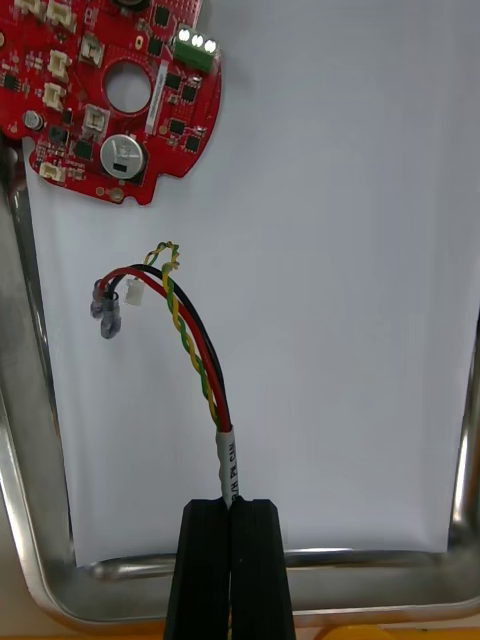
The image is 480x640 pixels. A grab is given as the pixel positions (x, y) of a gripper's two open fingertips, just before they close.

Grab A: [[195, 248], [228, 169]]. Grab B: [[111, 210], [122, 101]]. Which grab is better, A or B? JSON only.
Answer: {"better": "B", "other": "misses"}

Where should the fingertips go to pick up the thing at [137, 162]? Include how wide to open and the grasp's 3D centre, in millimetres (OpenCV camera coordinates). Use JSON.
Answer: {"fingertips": [[104, 200], [146, 114]], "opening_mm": 39, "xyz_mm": [-44, -66, 161]}

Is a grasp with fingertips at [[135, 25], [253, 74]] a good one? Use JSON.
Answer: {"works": true}

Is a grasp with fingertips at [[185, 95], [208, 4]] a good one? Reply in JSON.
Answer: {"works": true}

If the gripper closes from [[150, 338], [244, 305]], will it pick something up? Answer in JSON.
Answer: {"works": true}

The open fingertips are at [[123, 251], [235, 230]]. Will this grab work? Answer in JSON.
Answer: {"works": false, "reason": "misses"}

